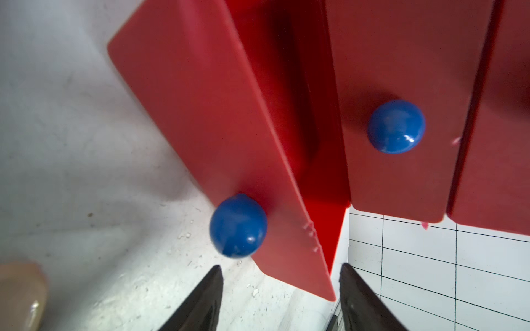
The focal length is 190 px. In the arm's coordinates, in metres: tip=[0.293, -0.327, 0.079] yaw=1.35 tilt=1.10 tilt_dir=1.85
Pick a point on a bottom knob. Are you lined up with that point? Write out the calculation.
Bottom knob: pixel (238, 226)
Where the gripper would land if lowered straight down: (195, 244)
Gap right in the image ≈ -0.012 m (measured in the arm's xy plane; from this camera angle, the point appears right of the landing spot)
Gap up in the image ≈ 0.023 m
Image right, in the arm's axes = (cos(yaw), sin(yaw)) = (cos(1.35), sin(1.35)) = (0.219, 0.976)
Image up, in the arm's axes = (-sin(yaw), cos(yaw)) = (-0.976, 0.219)
Move = gap right × image right + gap up × image up = -0.012 × (0.219, 0.976) + 0.023 × (-0.976, 0.219) = (-0.025, -0.007) m
Target = tip + move = (0.293, -0.327) + (-0.025, -0.007) = (0.268, -0.334) m
Distance to move = √((-0.025)² + (-0.007)²) = 0.026 m
Lined up (within 0.02 m)? 0.026 ≥ 0.02, so no
